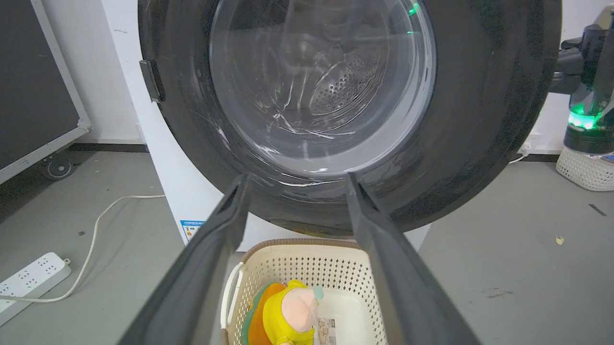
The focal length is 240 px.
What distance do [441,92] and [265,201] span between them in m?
0.338

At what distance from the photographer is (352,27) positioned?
355 mm

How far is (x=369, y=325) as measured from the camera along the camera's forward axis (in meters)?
0.477

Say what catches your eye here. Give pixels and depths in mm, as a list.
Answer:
- washing machine door (321, 96): 418 mm

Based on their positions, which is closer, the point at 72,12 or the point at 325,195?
the point at 325,195

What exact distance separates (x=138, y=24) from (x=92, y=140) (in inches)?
43.75

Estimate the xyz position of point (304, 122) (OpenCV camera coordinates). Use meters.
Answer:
(0.001, -0.084, 0.442)

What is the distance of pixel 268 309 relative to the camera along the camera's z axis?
16.39 inches

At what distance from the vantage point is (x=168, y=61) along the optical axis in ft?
1.087

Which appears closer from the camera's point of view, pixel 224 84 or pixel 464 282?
pixel 224 84

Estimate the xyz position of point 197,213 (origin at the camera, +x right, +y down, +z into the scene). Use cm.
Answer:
(-24.1, 10.6, 52.9)

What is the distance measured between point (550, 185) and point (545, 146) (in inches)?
8.62

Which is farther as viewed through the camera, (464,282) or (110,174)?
(110,174)

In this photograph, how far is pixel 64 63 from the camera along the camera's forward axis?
0.831 meters

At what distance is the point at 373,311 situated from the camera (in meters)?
0.479

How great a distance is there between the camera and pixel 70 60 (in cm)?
87.2

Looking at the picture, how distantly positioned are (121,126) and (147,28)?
961 mm

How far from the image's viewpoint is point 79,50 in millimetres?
852
